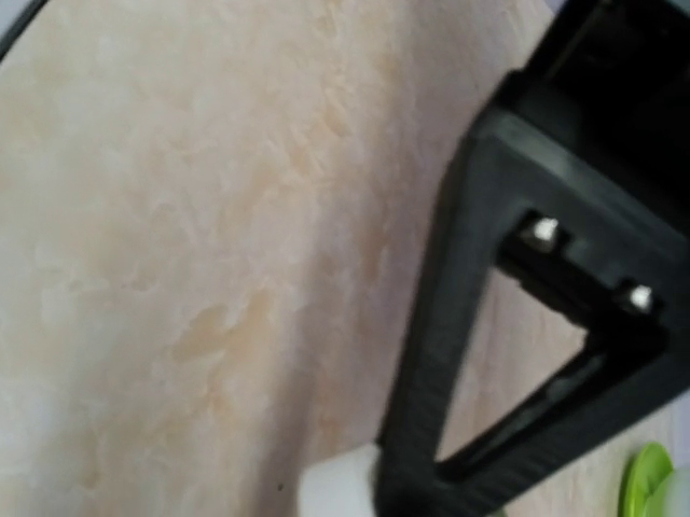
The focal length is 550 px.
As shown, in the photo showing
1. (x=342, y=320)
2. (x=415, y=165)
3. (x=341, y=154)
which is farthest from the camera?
(x=415, y=165)

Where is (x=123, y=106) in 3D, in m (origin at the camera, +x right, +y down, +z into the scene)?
(-0.082, -0.058, 0.196)

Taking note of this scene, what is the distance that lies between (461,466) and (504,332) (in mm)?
254

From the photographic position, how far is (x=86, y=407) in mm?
164

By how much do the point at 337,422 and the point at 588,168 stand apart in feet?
0.58

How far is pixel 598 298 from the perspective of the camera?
10.0 centimetres

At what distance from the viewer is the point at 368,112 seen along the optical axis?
29.8cm

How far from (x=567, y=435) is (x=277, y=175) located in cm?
17.8

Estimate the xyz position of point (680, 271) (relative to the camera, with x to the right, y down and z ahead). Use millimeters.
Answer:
(58, 2, 85)

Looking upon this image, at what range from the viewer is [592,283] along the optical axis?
0.10 m

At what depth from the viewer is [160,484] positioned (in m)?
0.17

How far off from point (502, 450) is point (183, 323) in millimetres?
131

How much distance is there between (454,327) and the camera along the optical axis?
0.10 metres

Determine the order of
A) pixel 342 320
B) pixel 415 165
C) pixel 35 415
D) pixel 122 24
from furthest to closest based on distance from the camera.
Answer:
1. pixel 415 165
2. pixel 342 320
3. pixel 122 24
4. pixel 35 415

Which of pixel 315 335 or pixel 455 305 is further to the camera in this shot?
pixel 315 335

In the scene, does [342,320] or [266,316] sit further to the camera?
[342,320]

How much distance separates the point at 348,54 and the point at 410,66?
0.192ft

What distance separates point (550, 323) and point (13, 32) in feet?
1.23

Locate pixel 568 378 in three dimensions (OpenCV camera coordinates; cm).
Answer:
(4.7, 2.5, 10.7)

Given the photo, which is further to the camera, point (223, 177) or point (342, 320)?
point (342, 320)

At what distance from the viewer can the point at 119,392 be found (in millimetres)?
173

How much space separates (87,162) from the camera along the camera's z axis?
183 mm

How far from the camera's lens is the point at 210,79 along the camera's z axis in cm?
22.8
